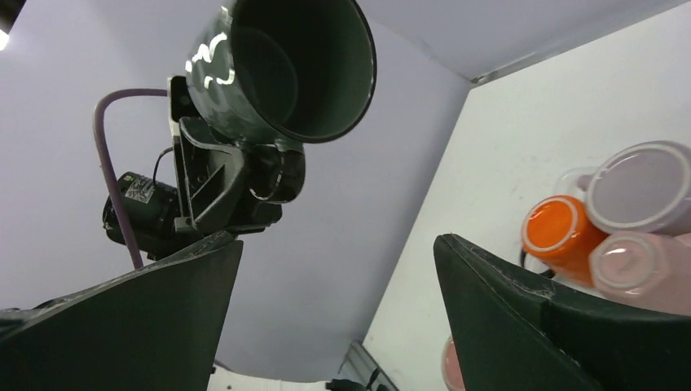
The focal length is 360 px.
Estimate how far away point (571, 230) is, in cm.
38.3
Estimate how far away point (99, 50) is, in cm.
70.3
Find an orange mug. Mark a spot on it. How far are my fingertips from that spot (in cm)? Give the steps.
Where the fingertips would meet: pixel (335, 238), depth: about 14.9 cm
Orange mug: pixel (560, 235), depth: about 39.4 cm
Forward = object depth - fingertip depth = 39.4 - 14.9 = 24.5 cm
Right of the fingertips: about 24.7 cm
Down from the fingertips: about 2.8 cm
Total distance = sqrt(forward^2 + right^2 + down^2) = sqrt(24.5^2 + 24.7^2 + 2.8^2) = 34.9 cm
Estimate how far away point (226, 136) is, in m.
0.214
